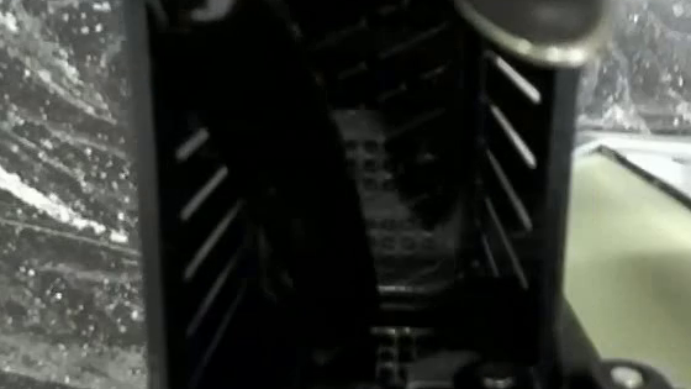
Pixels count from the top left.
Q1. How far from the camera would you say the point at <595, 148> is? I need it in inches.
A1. That's 12.2 inches.

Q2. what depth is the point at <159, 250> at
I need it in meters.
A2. Depth: 0.138 meters.

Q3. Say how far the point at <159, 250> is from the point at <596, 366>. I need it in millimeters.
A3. 67 millimeters

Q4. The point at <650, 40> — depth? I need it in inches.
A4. Around 13.0 inches.

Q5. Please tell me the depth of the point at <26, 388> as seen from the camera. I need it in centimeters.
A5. Maybe 34.3 centimeters.

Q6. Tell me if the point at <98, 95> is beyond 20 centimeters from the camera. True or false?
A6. true

